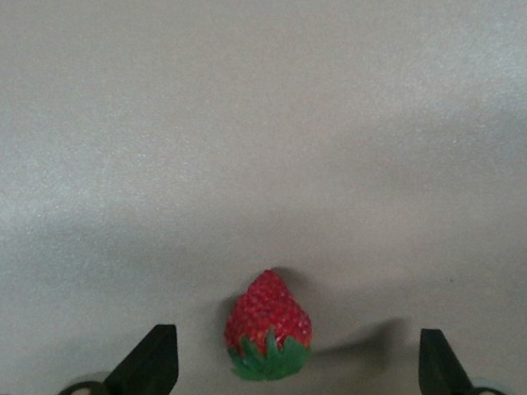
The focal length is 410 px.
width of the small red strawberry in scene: 1.2 inches
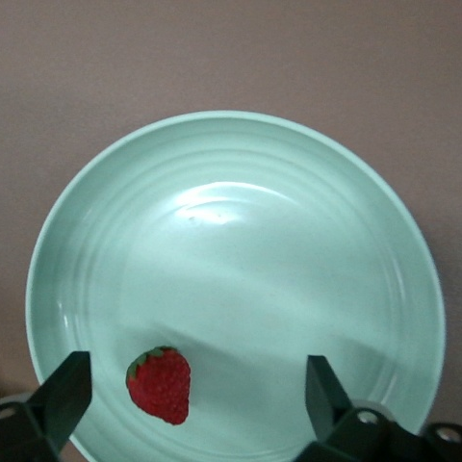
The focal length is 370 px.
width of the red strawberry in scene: 1.2 inches
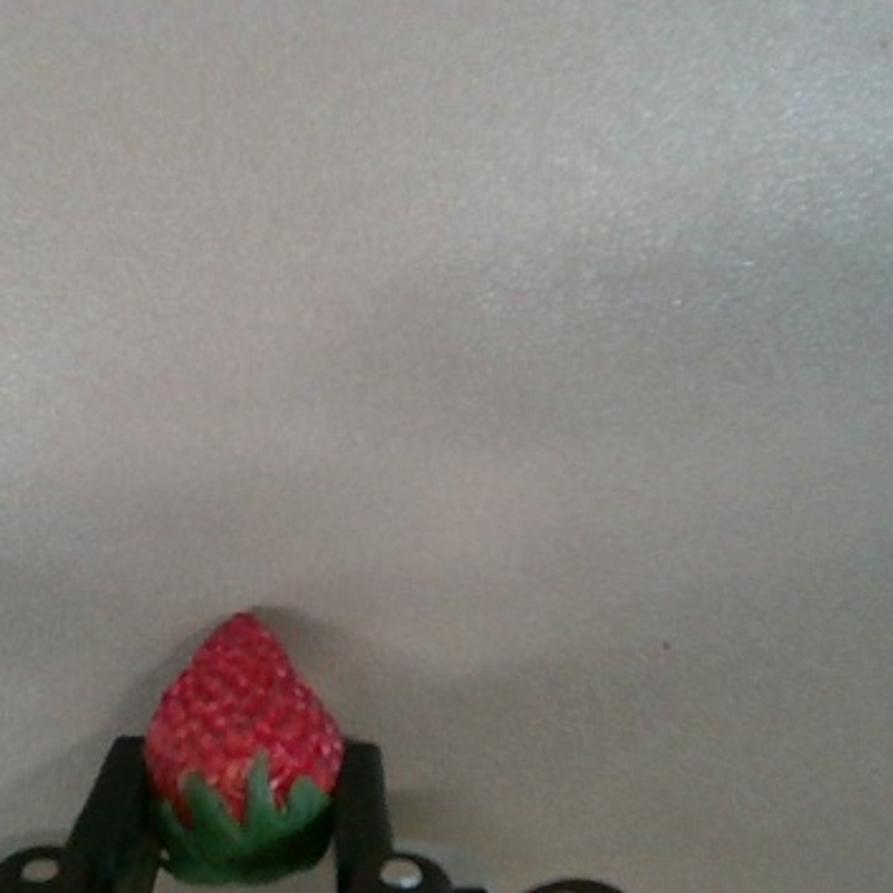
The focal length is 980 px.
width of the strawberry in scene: 1.2 inches
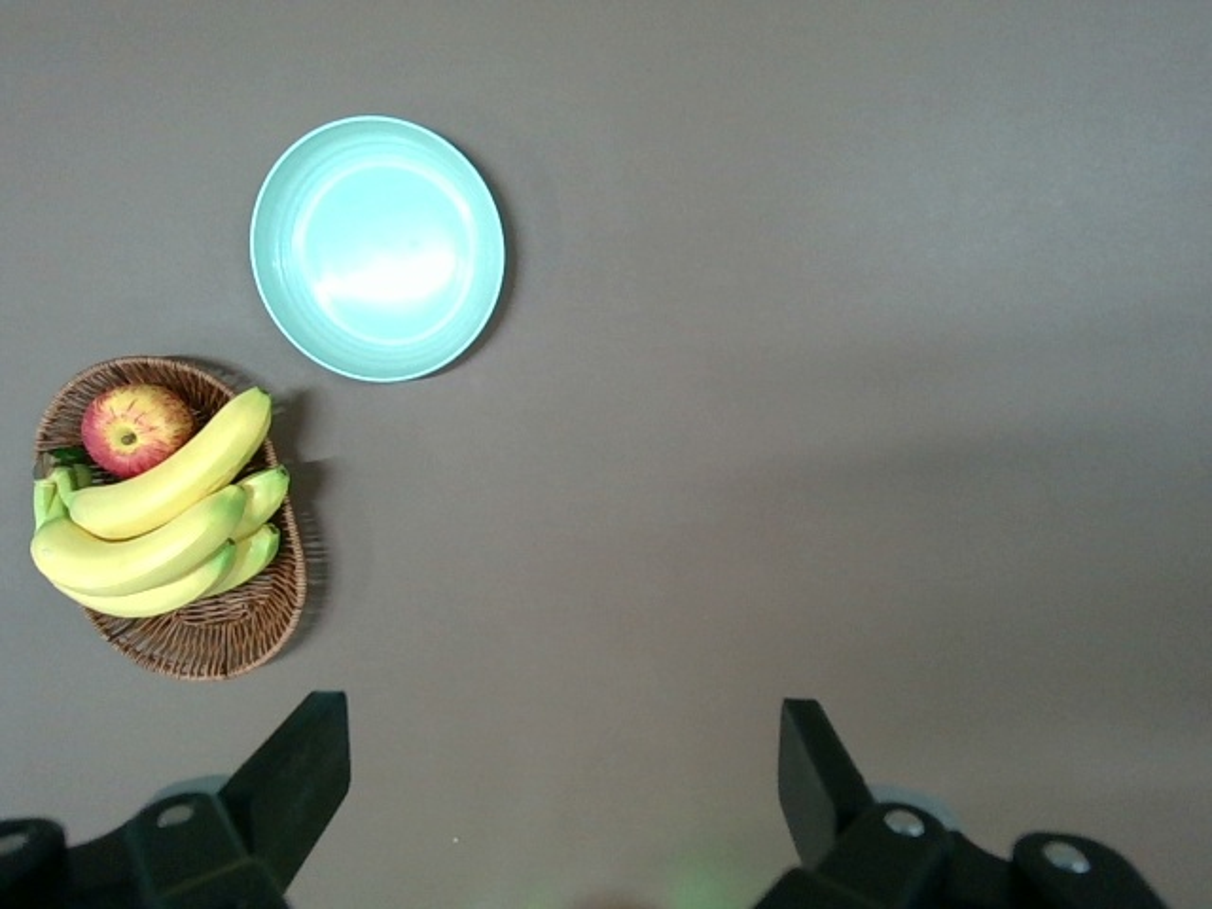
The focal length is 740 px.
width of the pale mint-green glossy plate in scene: 7.8 inches
